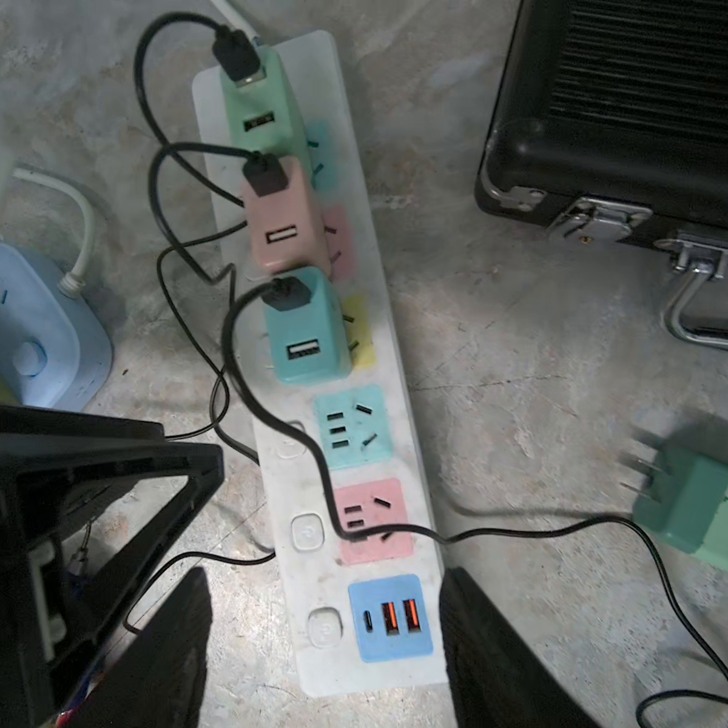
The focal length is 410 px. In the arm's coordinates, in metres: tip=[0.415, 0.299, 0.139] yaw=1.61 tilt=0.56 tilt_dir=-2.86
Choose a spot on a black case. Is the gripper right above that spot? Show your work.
Black case: pixel (702, 126)
Where the gripper would land: (351, 492)
Gap right in the picture ≈ 0.132 m
Gap up in the picture ≈ 0.136 m
Picture right, in the arm's axes = (cos(yaw), sin(yaw)) = (cos(1.61), sin(1.61)) = (-0.039, 0.999)
Picture up, in the arm's axes = (-sin(yaw), cos(yaw)) = (-0.999, -0.039)
Move = gap right * picture right + gap up * picture up = 0.132 * (-0.039, 0.999) + 0.136 * (-0.999, -0.039) = (-0.141, 0.127) m
Goal = tip + move = (0.415, 0.299) + (-0.141, 0.127) = (0.274, 0.426) m
Distance to move = sqrt((-0.141)^2 + 0.127^2) = 0.190 m
Lined up (within 0.02 m)? 0.190 >= 0.02, so no
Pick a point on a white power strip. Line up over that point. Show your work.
White power strip: pixel (296, 485)
Where the gripper would land: (351, 492)
Gap right in the picture ≈ -0.026 m
Gap up in the picture ≈ 0.002 m
Picture right, in the arm's axes = (cos(yaw), sin(yaw)) = (cos(1.61), sin(1.61)) = (-0.039, 0.999)
Picture up, in the arm's axes = (-sin(yaw), cos(yaw)) = (-0.999, -0.039)
Move = gap right * picture right + gap up * picture up = -0.026 * (-0.039, 0.999) + 0.002 * (-0.999, -0.039) = (-0.001, -0.026) m
Goal = tip + move = (0.415, 0.299) + (-0.001, -0.026) = (0.414, 0.273) m
Distance to move = sqrt((-0.001)^2 + (-0.026)^2) = 0.026 m
Lined up before moving (within 0.02 m)? 0.026 >= 0.02, so no
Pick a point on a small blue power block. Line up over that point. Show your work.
Small blue power block: pixel (40, 328)
Where the gripper would land: (351, 492)
Gap right in the picture ≈ -0.170 m
Gap up in the picture ≈ 0.076 m
Picture right, in the arm's axes = (cos(yaw), sin(yaw)) = (cos(1.61), sin(1.61)) = (-0.039, 0.999)
Picture up, in the arm's axes = (-sin(yaw), cos(yaw)) = (-0.999, -0.039)
Move = gap right * picture right + gap up * picture up = -0.170 * (-0.039, 0.999) + 0.076 * (-0.999, -0.039) = (-0.069, -0.173) m
Goal = tip + move = (0.415, 0.299) + (-0.069, -0.173) = (0.346, 0.126) m
Distance to move = sqrt((-0.069)^2 + (-0.173)^2) = 0.186 m
Lined up before moving (within 0.02 m)? 0.186 >= 0.02, so no
